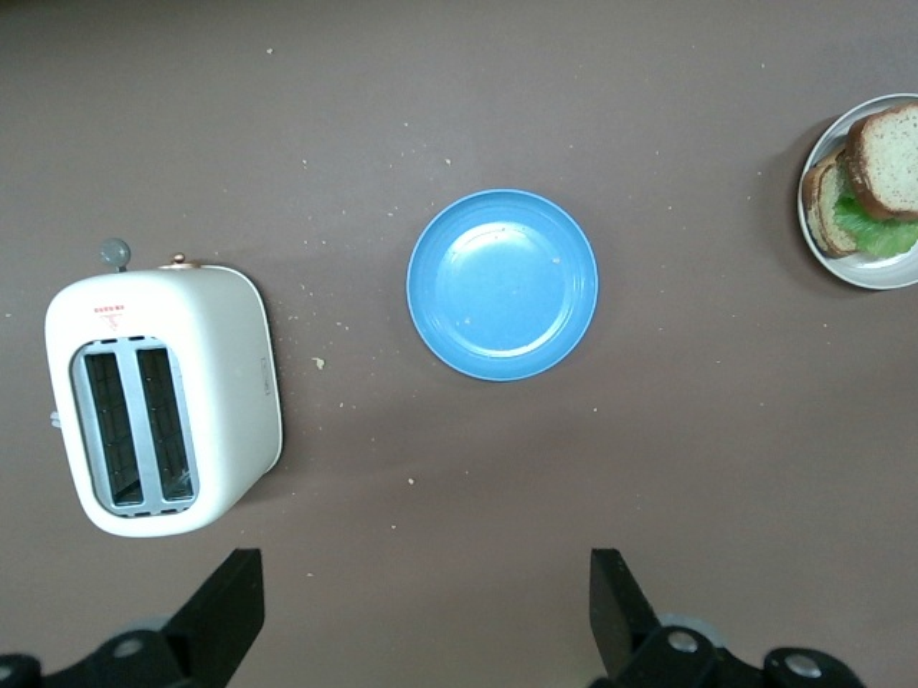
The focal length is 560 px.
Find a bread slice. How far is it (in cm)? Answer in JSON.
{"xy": [881, 161], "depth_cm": 51.6}
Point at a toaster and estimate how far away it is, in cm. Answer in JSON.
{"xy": [161, 359], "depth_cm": 46.3}
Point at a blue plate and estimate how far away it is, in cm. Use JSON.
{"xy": [502, 268], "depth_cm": 59.2}
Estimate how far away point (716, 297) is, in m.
0.61
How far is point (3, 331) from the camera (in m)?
0.59
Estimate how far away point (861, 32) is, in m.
0.57
